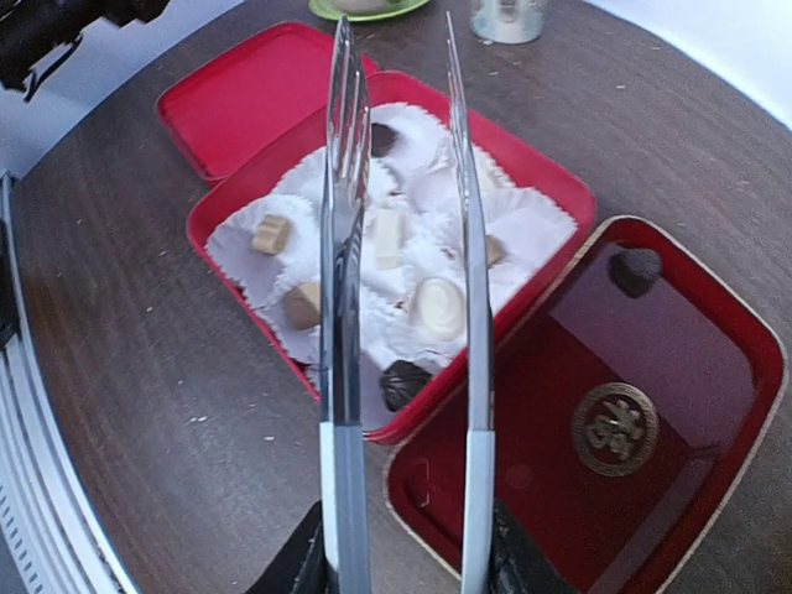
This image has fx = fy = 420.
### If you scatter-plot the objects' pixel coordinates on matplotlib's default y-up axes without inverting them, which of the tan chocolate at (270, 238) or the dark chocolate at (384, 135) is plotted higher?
the tan chocolate

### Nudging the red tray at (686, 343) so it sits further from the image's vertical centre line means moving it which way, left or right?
right

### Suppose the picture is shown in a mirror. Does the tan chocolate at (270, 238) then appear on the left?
no

